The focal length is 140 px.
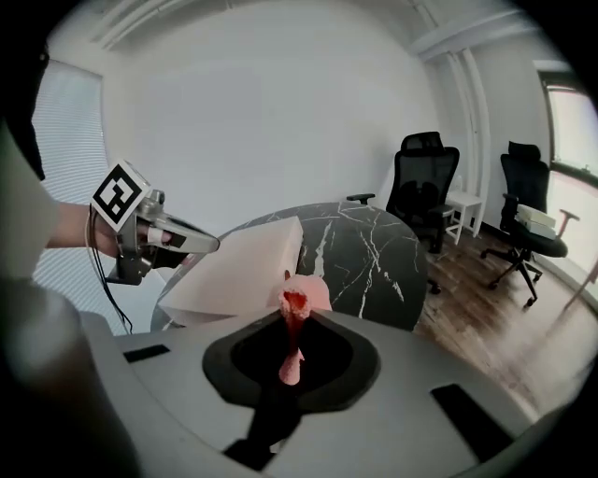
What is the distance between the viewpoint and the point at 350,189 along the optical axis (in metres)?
1.07

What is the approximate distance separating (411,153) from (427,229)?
0.60 meters

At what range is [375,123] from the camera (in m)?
0.88

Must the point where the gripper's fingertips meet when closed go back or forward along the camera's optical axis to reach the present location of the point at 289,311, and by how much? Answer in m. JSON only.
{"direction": "back", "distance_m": 0.020}

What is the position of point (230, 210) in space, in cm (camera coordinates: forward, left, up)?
(98.7, 52.4, 20.5)

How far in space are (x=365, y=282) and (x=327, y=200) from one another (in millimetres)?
942

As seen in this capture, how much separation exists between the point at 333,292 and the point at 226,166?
3.416ft

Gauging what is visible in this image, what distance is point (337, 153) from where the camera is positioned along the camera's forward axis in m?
0.95

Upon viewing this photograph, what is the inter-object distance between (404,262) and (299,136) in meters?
1.01

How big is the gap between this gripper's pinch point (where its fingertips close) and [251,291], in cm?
9.4

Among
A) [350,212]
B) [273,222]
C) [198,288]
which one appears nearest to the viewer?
[198,288]

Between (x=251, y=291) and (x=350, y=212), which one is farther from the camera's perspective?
(x=350, y=212)

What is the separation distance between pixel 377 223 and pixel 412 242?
0.422ft

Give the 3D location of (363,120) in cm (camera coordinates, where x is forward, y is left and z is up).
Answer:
(86.6, -50.3, 92.2)

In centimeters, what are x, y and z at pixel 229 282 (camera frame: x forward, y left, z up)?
(20.9, 11.5, -7.3)

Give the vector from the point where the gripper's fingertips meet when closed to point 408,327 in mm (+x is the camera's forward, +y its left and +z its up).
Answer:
(23, -140, -57)

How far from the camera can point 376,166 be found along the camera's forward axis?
3.371 ft

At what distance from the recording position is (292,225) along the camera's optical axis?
36.0 centimetres

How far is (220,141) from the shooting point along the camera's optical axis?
0.78 meters

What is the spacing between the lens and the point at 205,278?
9.41 inches

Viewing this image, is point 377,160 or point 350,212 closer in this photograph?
point 350,212

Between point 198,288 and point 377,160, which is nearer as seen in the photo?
point 198,288

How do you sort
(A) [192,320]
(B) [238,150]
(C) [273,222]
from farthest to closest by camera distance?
(B) [238,150]
(C) [273,222]
(A) [192,320]

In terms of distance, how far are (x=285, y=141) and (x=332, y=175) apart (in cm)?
42.0

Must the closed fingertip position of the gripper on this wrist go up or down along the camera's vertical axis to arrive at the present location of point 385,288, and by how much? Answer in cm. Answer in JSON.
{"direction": "down", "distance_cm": 2.5}

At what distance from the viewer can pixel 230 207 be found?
3.215ft

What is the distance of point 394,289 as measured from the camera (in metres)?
0.18
